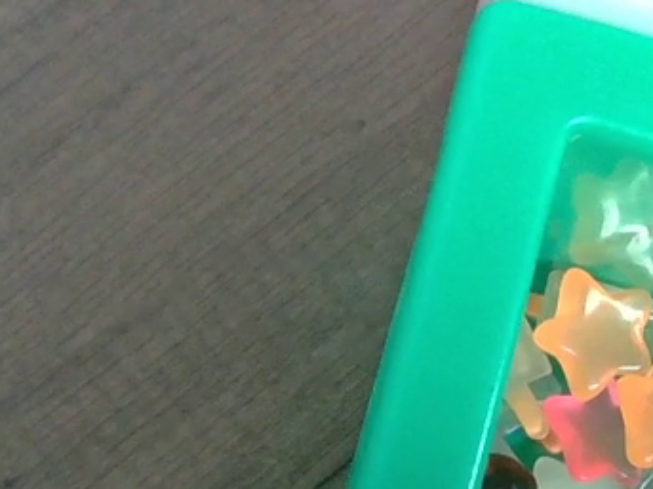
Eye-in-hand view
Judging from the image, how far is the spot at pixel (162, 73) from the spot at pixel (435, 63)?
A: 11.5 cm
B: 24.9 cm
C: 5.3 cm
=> C
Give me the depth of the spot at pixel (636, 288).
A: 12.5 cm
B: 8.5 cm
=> A
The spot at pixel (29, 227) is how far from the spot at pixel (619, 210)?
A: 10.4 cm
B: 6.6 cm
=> A
